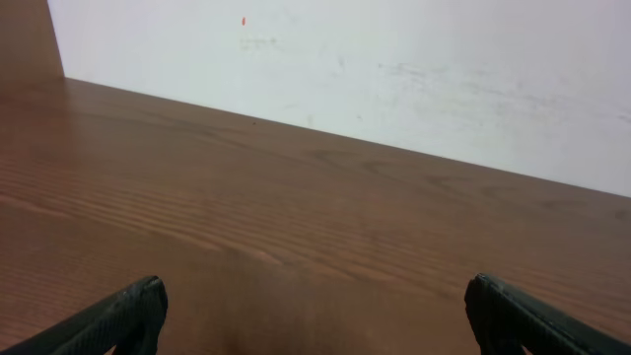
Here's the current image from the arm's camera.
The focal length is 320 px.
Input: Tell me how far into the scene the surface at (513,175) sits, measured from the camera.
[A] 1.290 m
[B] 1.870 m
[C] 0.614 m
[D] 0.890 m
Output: [C] 0.614 m
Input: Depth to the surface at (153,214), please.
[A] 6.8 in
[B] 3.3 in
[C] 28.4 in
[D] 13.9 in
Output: [D] 13.9 in
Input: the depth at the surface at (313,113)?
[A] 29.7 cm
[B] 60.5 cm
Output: [B] 60.5 cm
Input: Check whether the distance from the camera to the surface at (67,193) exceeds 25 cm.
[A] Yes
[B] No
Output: [A] Yes
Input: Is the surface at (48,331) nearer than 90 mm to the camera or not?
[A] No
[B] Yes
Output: [B] Yes
